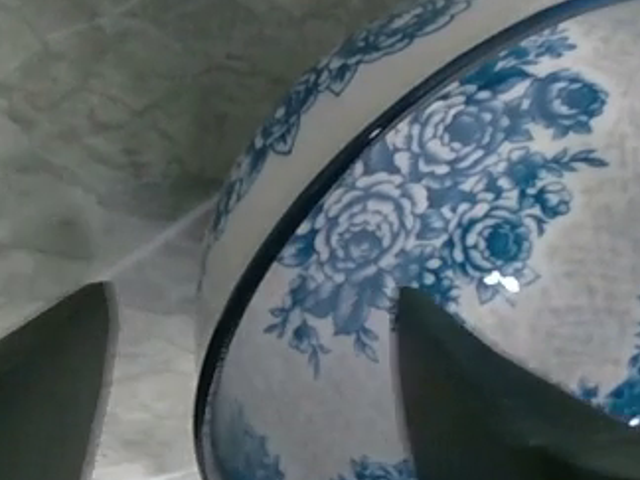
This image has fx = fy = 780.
What direction, left or right, puts the gripper in line with the white-and-blue bowl at [587, 155]?
=> right
